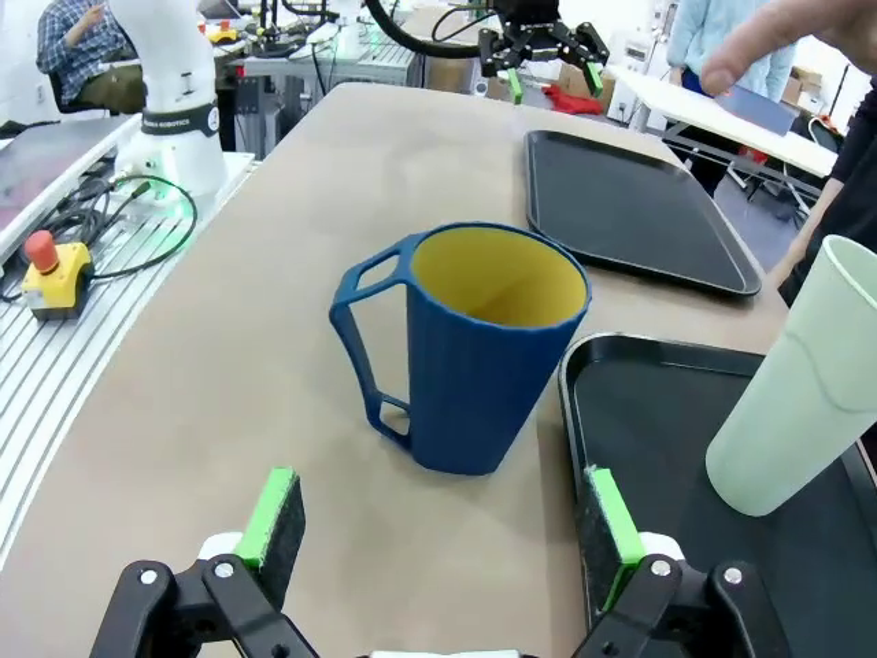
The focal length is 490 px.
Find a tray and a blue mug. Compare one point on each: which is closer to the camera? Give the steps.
Tray: pixel (628, 213), depth ≈ 53.0 cm
Blue mug: pixel (498, 295), depth ≈ 24.8 cm
Compare the depths: 24.8 < 53.0
Closer: blue mug
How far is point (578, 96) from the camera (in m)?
3.849
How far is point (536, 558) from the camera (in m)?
0.229
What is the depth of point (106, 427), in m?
0.245
